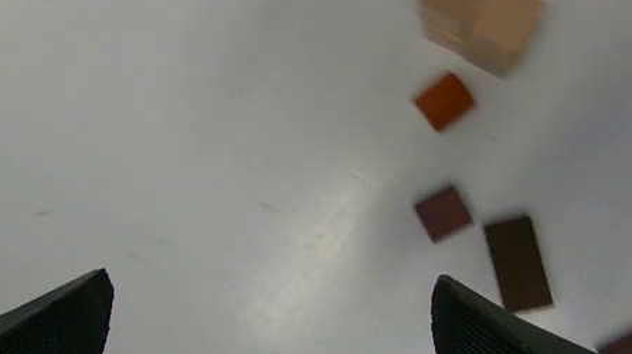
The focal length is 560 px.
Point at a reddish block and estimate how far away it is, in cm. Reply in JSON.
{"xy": [444, 213], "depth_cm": 36.7}
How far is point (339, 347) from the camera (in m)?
0.402
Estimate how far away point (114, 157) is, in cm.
44.5
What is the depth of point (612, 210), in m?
0.353
